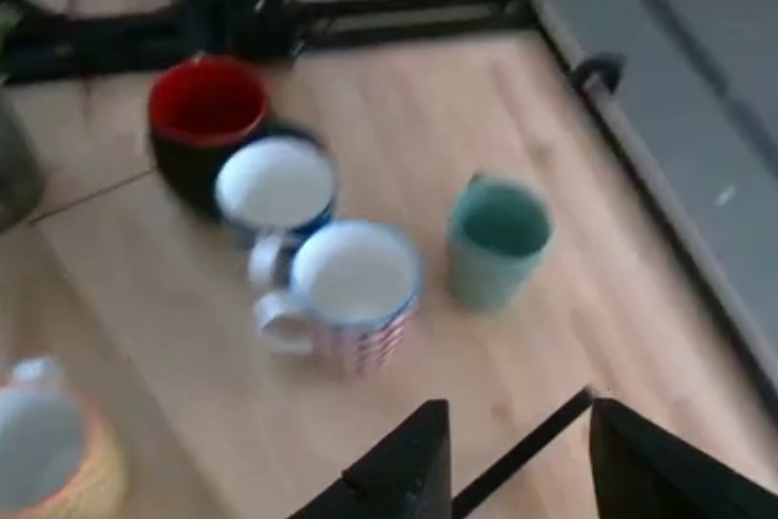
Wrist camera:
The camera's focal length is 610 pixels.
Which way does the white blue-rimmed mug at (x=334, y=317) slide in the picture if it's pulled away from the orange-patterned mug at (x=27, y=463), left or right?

right

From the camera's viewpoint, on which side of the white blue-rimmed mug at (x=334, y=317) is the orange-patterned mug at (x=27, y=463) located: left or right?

left

